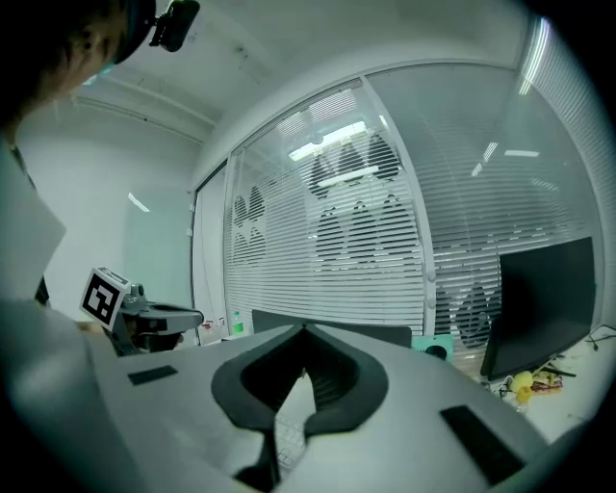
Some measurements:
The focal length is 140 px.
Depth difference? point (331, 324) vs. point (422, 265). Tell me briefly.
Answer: 0.100 m, approximately.
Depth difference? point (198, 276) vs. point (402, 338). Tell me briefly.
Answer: 1.007 m, approximately.
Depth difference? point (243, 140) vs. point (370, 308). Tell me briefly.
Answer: 0.456 m, approximately.
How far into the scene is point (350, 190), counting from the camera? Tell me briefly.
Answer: 0.620 m, roughly.
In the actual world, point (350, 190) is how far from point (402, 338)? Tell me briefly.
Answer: roughly 0.631 m
